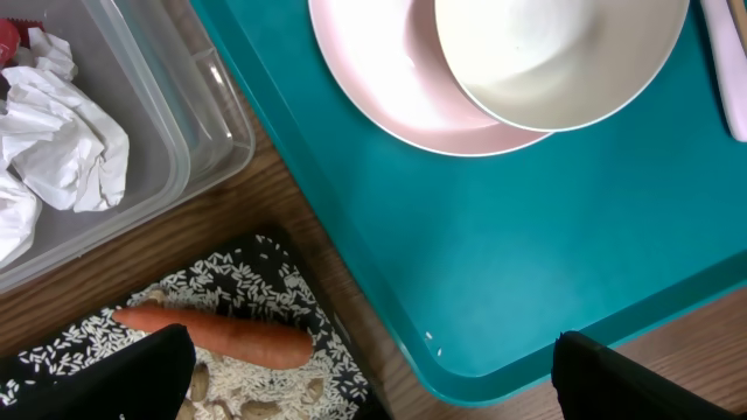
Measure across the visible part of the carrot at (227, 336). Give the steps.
Real size ~ 13.0 cm
Opposite edges: (114, 314), (310, 353)
Size in pixels = sqrt((310 - 114)**2 + (353 - 314)**2) = 200 px
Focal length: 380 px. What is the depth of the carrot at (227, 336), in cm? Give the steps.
Depth = focal length * real size / size in pixels = 380 * 13.0 / 200 = 24.7 cm
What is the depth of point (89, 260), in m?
0.26
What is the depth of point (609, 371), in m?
0.07
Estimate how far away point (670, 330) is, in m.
0.28
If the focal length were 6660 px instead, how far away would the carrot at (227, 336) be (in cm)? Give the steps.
Depth = focal length * real size / size in pixels = 6660 * 13.0 / 200 = 432.9 cm
